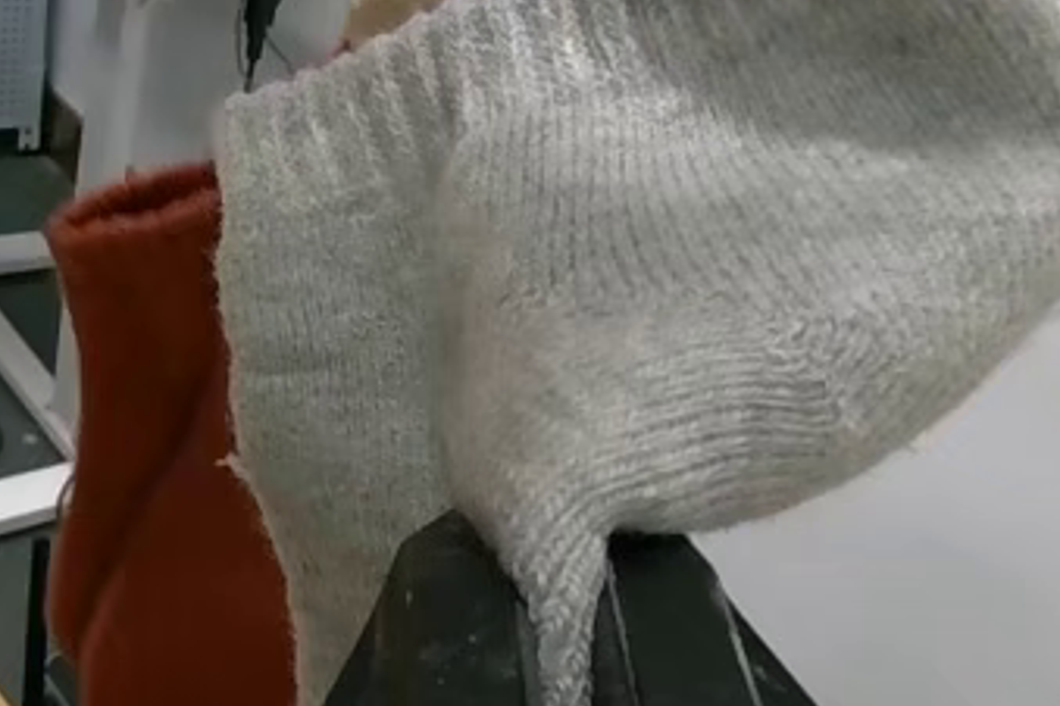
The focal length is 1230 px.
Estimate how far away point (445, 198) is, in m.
0.096
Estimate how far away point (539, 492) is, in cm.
7.6
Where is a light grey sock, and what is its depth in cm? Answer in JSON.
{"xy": [676, 282], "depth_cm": 8.3}
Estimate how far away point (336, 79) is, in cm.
10.3
